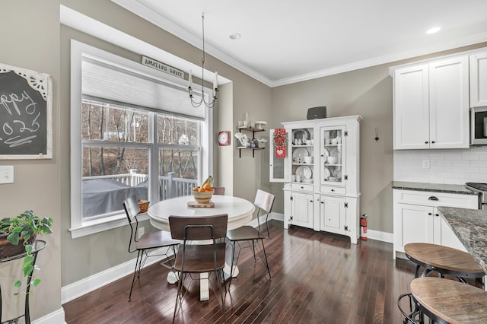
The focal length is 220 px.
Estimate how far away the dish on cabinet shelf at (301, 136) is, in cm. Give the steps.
Endpoints: (292, 135), (310, 135)
Physical size ≈ 34.5 cm
Size in pixels = 310 − 292 = 18 px
Depth = focal length × physical size / size in pixels = 220 × 34.5 / 18 = 421.7 cm
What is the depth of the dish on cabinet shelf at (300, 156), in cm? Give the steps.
Endpoints: (292, 155), (310, 155)
Physical size ≈ 33.8 cm
Size in pixels = 310 − 292 = 18 px
Depth = focal length × physical size / size in pixels = 220 × 33.8 / 18 = 413.1 cm
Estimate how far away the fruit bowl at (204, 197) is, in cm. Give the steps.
Endpoints: (192, 194), (213, 193)
Physical size ≈ 22.1 cm
Size in pixels = √((213 − 192)² + (194 − 193)²) = 21 px
Depth = focal length × physical size / size in pixels = 220 × 22.1 / 21 = 231.5 cm
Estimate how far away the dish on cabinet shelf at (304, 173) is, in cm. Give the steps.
Endpoints: (295, 172), (312, 172)
Physical size ≈ 32.3 cm
Size in pixels = 312 − 295 = 17 px
Depth = focal length × physical size / size in pixels = 220 × 32.3 / 17 = 418.0 cm
